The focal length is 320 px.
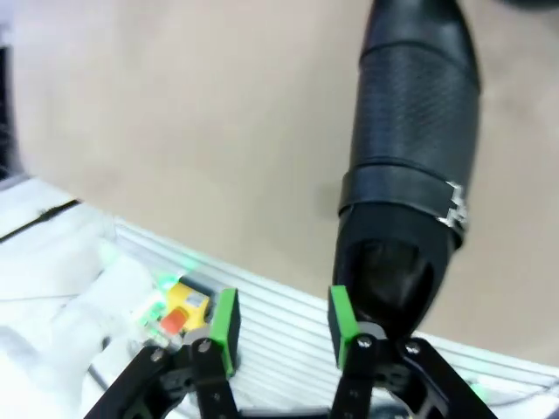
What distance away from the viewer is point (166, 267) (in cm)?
59.9

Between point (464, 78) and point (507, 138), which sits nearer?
point (464, 78)

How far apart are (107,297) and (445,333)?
0.563 metres

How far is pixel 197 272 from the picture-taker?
57.0 cm

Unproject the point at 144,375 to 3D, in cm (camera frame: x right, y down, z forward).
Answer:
(-4.2, 5.0, 8.4)

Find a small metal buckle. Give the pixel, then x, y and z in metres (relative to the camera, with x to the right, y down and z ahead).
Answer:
(454, 210), at (0.094, -0.002, 0.152)

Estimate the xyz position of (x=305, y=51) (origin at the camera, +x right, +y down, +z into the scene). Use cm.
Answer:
(1.9, -12.5, 21.9)

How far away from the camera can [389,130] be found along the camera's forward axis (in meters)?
0.159

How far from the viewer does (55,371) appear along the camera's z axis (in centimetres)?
40.1

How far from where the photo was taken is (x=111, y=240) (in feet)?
2.108

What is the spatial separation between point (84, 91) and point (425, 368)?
42.4 centimetres

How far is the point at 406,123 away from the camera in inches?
6.12

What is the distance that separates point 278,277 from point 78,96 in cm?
33.5

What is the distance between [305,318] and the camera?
516 millimetres

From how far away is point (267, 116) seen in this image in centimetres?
25.3

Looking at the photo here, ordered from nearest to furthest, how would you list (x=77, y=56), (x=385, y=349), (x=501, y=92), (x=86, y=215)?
1. (x=385, y=349)
2. (x=501, y=92)
3. (x=77, y=56)
4. (x=86, y=215)

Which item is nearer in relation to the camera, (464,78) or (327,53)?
(464,78)

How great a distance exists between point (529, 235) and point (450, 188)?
132 millimetres
